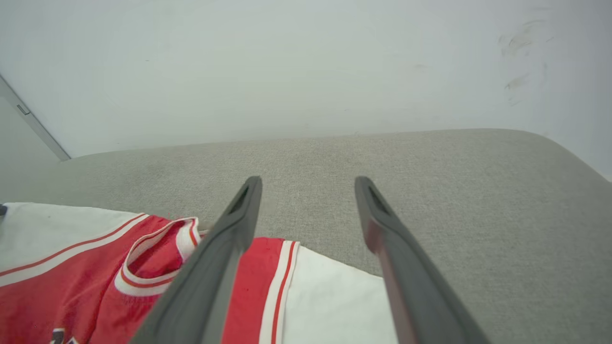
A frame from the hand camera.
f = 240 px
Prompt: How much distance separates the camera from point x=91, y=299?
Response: 198 millimeters

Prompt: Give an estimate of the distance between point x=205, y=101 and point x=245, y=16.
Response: 241 millimeters

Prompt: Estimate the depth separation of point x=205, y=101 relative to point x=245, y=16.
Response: 131 millimeters

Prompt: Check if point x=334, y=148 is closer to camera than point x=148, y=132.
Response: Yes

